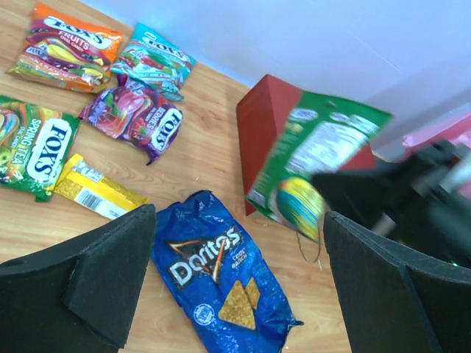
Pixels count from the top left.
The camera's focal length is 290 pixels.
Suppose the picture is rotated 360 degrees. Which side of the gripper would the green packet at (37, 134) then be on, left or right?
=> Left.
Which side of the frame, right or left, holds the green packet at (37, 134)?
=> Left.
